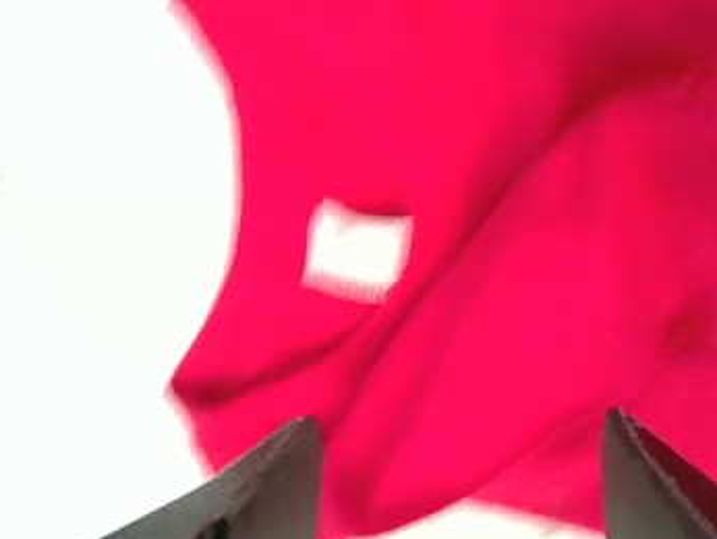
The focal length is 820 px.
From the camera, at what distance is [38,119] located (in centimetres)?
29.3

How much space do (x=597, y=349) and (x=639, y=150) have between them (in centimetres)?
7.1

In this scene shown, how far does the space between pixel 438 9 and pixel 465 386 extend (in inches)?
4.85

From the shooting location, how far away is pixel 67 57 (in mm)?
282

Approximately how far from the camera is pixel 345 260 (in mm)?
290

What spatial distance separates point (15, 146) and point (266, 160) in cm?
8.8

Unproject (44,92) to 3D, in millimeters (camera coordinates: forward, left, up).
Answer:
(289, 103, 58)

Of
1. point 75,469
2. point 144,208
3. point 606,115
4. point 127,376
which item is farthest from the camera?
point 75,469

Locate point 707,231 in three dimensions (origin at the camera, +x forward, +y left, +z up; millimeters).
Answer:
(258, -115, 13)

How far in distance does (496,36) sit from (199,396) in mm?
174

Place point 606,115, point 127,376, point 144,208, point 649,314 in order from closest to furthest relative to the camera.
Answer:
point 606,115, point 649,314, point 144,208, point 127,376

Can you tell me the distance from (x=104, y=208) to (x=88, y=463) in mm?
114

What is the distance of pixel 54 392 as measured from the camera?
33.7 cm

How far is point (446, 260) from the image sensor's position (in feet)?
0.915

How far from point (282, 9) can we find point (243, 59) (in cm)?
2.1

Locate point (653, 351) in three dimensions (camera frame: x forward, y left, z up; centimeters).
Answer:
(27.6, -10.4, -2.9)

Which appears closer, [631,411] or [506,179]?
[506,179]

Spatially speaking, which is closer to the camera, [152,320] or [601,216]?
[601,216]

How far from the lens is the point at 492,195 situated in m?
0.267

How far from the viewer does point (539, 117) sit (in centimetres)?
25.4

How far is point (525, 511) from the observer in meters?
0.315

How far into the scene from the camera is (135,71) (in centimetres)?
28.0

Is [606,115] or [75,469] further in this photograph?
[75,469]
